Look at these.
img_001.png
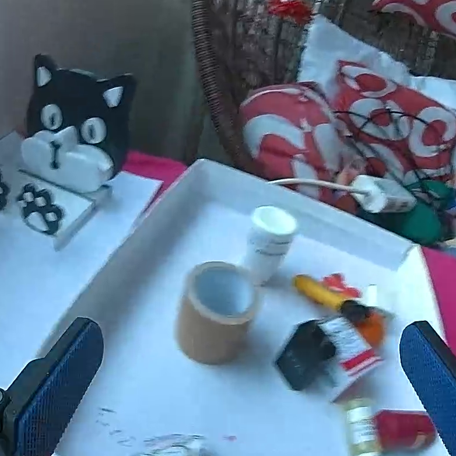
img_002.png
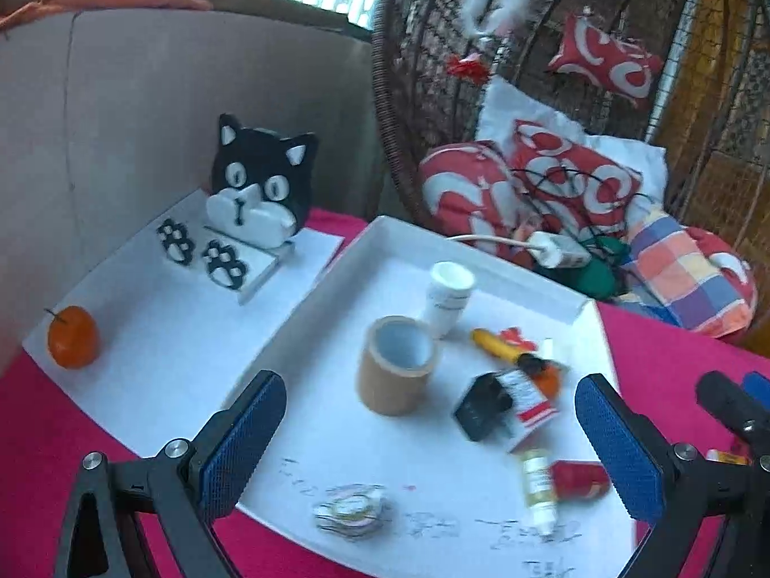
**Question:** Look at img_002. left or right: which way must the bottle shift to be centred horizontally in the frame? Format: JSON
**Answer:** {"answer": "left"}

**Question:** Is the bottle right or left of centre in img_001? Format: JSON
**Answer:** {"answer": "right"}

